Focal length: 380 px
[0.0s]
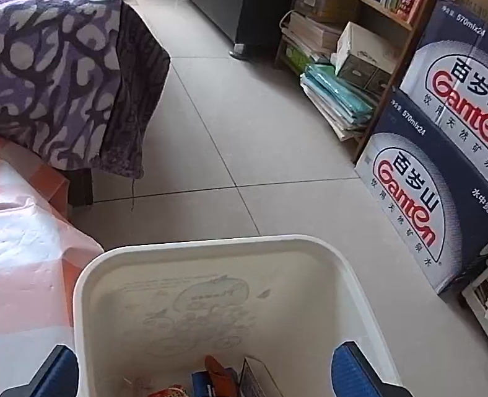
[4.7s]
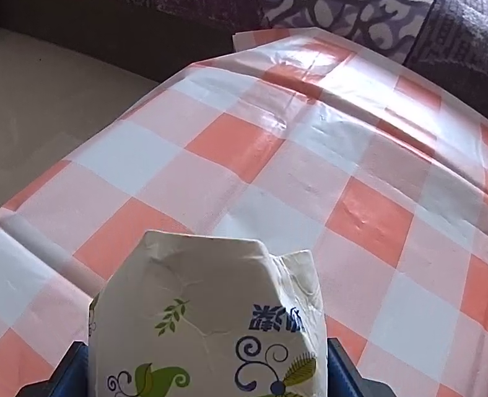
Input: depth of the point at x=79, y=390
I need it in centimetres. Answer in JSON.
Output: {"result_cm": 8.4}
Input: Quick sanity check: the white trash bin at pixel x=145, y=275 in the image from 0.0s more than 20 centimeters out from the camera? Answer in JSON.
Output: {"result": true}
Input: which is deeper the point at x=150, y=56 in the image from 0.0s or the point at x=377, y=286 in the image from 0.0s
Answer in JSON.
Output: {"result": "point at x=377, y=286 in the image from 0.0s"}
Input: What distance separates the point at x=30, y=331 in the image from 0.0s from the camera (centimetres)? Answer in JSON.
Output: {"result_cm": 20.8}
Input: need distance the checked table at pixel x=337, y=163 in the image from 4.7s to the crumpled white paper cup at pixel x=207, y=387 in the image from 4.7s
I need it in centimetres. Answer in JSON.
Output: {"result_cm": 23.1}
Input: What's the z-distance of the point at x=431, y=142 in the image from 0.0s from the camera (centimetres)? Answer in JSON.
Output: {"result_cm": 66.9}
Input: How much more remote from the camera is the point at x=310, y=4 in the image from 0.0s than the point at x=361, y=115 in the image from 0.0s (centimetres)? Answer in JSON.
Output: {"result_cm": 14.5}
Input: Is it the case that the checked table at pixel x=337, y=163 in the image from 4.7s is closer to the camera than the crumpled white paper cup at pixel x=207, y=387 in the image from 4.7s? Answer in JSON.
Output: {"result": false}
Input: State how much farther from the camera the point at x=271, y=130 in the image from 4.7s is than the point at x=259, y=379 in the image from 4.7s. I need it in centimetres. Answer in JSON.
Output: {"result_cm": 21.8}
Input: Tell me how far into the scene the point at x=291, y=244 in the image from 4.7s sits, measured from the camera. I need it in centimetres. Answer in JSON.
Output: {"result_cm": 23.3}
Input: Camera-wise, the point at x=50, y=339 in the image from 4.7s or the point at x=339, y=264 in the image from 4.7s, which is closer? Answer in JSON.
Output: {"result": "point at x=50, y=339 in the image from 4.7s"}
